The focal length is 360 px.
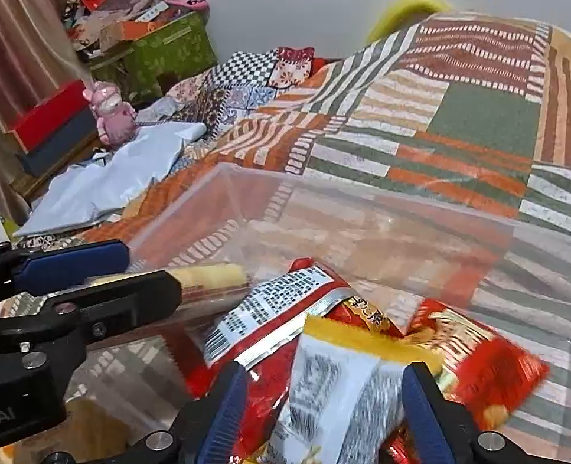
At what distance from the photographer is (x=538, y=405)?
14.3 centimetres

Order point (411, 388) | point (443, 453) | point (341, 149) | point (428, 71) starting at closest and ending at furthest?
1. point (443, 453)
2. point (411, 388)
3. point (341, 149)
4. point (428, 71)

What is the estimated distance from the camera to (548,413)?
138 mm

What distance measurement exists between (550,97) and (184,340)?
43.7cm

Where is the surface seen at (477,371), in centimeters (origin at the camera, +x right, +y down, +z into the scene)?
(8.3, 5.9, 13.4)

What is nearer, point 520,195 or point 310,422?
point 310,422

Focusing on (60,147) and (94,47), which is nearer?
(60,147)

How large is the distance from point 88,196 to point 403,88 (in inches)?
24.44

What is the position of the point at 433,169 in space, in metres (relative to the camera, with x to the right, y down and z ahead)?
(0.126, -0.057, 0.294)

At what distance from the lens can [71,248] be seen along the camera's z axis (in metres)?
0.15

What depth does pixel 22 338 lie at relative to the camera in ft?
0.25

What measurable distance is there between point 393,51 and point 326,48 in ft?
3.68

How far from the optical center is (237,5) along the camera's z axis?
1.45 metres

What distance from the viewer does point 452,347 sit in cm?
14.4

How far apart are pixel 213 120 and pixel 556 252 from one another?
0.90 m

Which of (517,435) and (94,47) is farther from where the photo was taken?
(94,47)

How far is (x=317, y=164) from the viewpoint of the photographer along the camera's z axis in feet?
1.12

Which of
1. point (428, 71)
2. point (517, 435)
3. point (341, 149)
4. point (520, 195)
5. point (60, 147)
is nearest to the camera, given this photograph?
point (517, 435)

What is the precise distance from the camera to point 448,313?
167 mm

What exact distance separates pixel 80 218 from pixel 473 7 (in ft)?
4.58

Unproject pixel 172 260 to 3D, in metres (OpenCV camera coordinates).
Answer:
(-0.069, 0.016, 0.216)

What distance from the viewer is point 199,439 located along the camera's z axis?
0.07 meters

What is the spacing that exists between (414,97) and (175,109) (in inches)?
32.08
